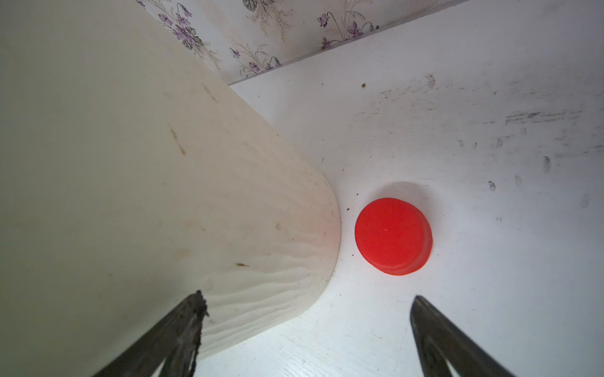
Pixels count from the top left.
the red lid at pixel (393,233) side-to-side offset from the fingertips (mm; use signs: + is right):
82
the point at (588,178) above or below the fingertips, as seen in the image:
above
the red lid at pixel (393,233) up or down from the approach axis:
down
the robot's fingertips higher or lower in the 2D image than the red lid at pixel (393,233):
lower
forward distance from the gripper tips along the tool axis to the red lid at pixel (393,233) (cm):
9.7
